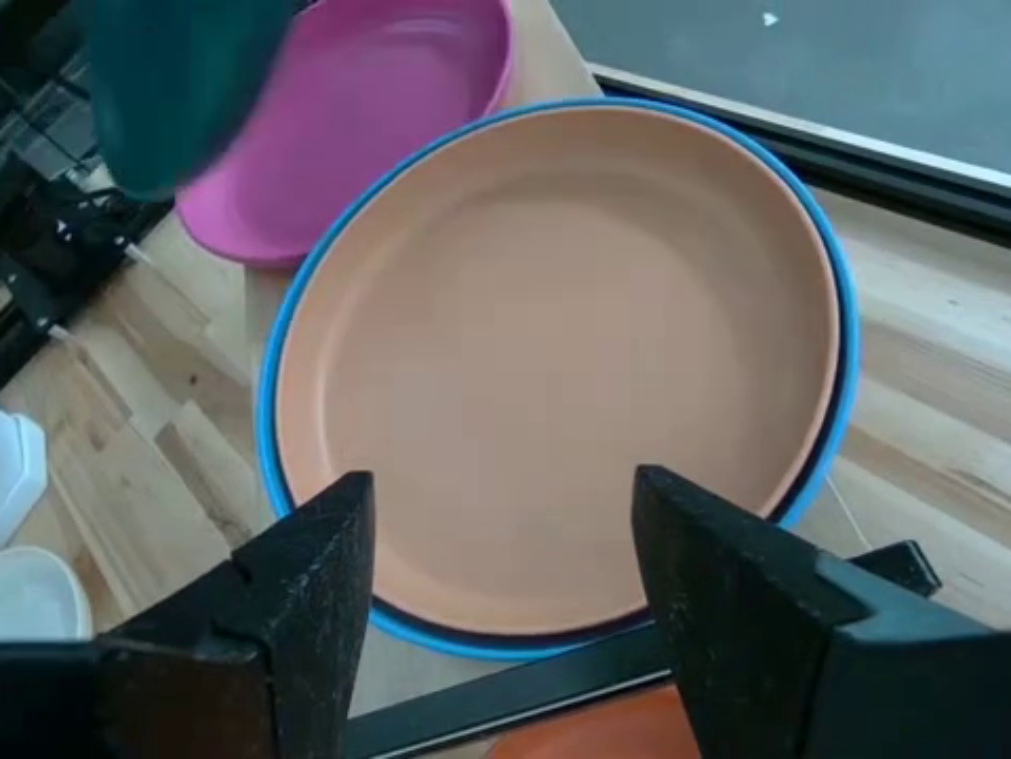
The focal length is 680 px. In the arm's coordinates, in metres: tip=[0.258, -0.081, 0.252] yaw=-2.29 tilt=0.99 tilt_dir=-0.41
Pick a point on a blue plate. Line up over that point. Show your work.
Blue plate: pixel (854, 361)
Where the gripper would land: (624, 612)
Error right in the picture ≈ 0.069 m
Error up in the picture ≈ 0.056 m
Picture right, in the arm's axes = (cos(yaw), sin(yaw)) = (cos(-2.29), sin(-2.29)) = (-0.659, -0.752)
Picture up, in the arm's axes = (-sin(yaw), cos(yaw)) = (0.752, -0.659)
Move = error right · picture right + error up · picture up = 0.069 · (-0.659, -0.752) + 0.056 · (0.752, -0.659) = (-0.003, -0.089) m
Goal = tip + move = (0.258, -0.081) + (-0.003, -0.089) = (0.255, -0.170) m
Distance to move = √((-0.003)² + (-0.089)²) = 0.089 m
Lined up already (within 0.02 m)? 0.089 ≥ 0.02, so no
